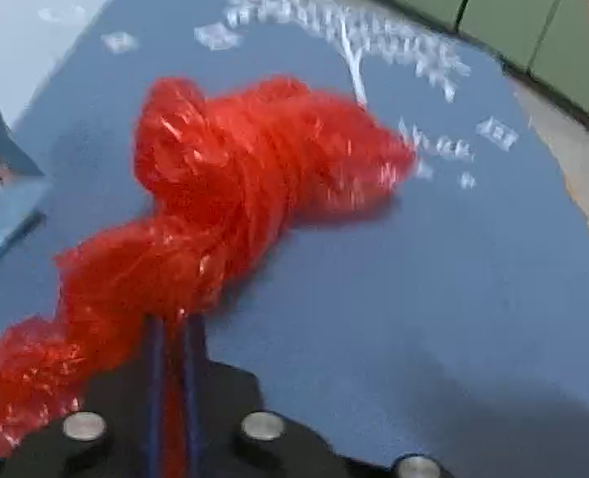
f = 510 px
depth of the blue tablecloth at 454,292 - 7.9 inches
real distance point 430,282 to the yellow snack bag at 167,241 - Not in the image
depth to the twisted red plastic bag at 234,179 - 5.2 inches
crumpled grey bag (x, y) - No crumpled grey bag in this image
